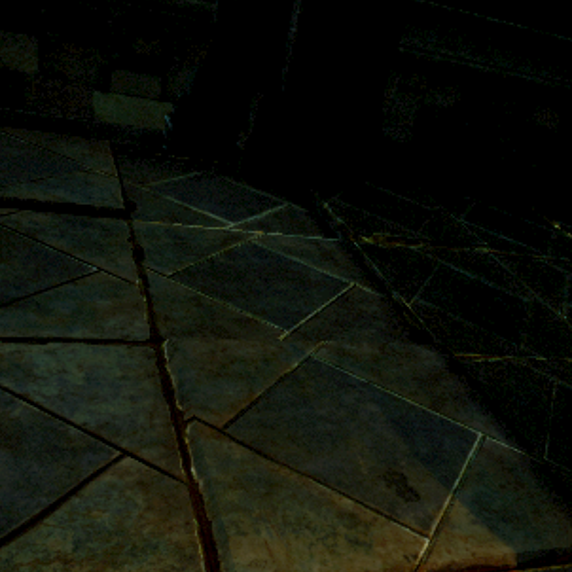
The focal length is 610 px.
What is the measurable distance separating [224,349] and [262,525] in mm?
661

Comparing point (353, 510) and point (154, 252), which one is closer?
point (353, 510)

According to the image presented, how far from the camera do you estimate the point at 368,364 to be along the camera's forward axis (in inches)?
73.3

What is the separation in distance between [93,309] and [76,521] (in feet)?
2.77

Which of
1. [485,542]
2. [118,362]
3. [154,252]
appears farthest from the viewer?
[154,252]

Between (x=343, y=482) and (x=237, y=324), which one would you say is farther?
(x=237, y=324)

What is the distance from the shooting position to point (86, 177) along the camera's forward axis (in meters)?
2.75

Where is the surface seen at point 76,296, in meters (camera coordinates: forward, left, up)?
(1.93, 0.66, -0.04)

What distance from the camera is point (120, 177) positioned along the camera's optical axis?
2963 mm

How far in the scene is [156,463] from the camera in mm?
1344

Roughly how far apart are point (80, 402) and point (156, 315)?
50 cm

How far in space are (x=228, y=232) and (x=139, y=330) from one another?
0.92 meters

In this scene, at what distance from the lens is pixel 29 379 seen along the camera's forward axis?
1515mm

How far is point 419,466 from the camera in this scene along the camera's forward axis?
1469 millimetres

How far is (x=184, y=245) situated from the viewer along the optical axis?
2.44 m

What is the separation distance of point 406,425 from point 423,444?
0.26 ft

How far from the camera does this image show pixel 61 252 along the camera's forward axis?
216cm

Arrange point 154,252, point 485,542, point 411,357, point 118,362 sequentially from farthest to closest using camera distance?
point 154,252 > point 411,357 > point 118,362 > point 485,542

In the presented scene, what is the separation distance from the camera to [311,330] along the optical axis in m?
2.06

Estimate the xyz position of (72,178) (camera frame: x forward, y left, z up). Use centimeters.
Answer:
(270, 90, 43)

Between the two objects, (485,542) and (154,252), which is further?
(154,252)

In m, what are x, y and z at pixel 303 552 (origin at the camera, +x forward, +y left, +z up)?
(1.15, -0.04, -0.54)

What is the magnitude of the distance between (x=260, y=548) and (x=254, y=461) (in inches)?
10.0
